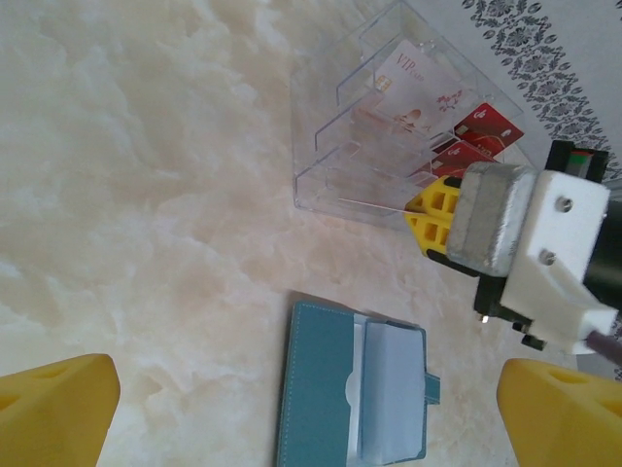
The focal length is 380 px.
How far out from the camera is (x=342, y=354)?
260mm

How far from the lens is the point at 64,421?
0.076m

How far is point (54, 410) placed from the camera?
0.073 m

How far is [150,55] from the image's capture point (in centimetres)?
21.2

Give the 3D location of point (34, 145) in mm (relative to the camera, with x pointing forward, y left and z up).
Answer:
(167, 119, 40)

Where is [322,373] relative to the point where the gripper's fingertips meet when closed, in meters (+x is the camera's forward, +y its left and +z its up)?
(0.150, -0.010, -0.053)

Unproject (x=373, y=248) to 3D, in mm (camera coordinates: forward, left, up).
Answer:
(320, -58, -10)

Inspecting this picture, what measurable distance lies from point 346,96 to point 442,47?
0.271 meters

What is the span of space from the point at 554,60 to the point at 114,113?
0.596 m

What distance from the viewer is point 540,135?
673 millimetres

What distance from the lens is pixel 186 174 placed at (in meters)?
0.215

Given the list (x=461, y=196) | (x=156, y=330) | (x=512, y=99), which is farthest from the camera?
(x=512, y=99)

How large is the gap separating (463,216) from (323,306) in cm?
12.6

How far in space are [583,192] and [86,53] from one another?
9.03 inches

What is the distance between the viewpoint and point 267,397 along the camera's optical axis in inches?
8.84

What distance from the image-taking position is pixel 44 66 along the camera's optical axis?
0.175 metres

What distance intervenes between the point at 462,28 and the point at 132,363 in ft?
1.815

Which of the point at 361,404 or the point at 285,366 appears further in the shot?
the point at 361,404

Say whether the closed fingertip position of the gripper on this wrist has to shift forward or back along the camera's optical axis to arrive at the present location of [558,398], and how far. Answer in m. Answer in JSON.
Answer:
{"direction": "back", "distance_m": 0.020}

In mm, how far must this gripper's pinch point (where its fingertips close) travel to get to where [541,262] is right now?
99

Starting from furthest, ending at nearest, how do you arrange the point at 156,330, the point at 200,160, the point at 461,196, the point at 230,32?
the point at 230,32 > the point at 200,160 > the point at 156,330 > the point at 461,196

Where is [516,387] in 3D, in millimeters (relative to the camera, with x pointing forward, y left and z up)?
(87, -49, -35)

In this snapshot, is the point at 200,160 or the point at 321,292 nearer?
the point at 200,160

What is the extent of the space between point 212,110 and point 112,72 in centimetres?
5.8

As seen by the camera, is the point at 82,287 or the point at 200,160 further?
the point at 200,160

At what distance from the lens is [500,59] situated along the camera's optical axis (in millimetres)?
545

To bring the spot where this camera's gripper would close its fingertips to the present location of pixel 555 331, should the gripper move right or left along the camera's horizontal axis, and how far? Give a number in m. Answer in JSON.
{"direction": "right", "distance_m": 0.086}
